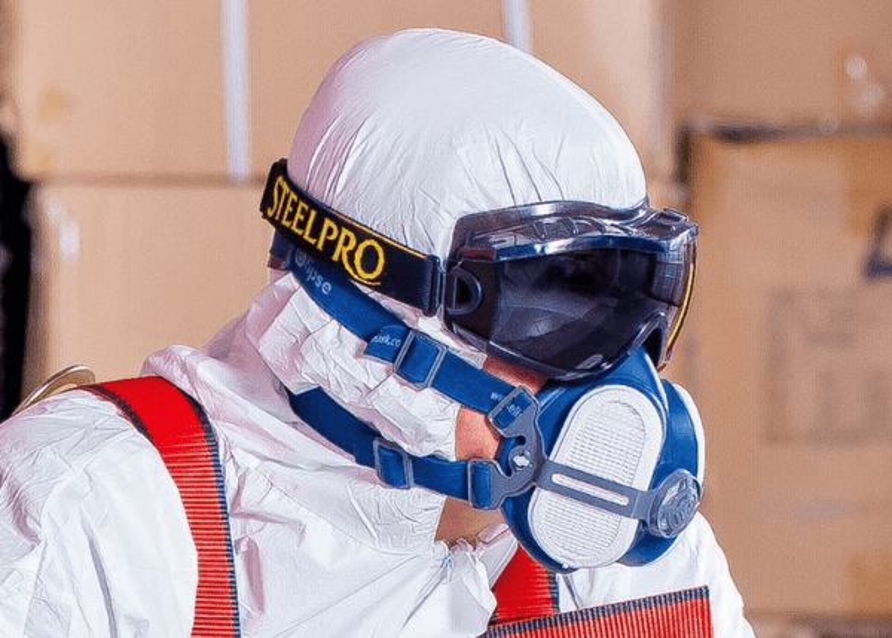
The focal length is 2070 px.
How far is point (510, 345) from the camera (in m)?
1.129
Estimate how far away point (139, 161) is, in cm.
145.9
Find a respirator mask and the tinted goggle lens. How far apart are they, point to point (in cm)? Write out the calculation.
Respirator mask: pixel (544, 324), depth ≈ 113.2 cm
Tinted goggle lens: pixel (571, 305), depth ≈ 113.4 cm
Offset in the image plane ≈ 1.8 cm
Depth offset = 113.4 − 113.2 = 0.2 cm
Total distance = √(offset in the image plane² + depth offset²) = √(1.8² + 0.2²) = 1.8 cm
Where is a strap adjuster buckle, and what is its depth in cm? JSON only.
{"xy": [433, 365], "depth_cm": 112.3}
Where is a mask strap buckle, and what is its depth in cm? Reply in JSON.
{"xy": [518, 457], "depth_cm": 114.2}
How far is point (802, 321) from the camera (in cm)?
159.7
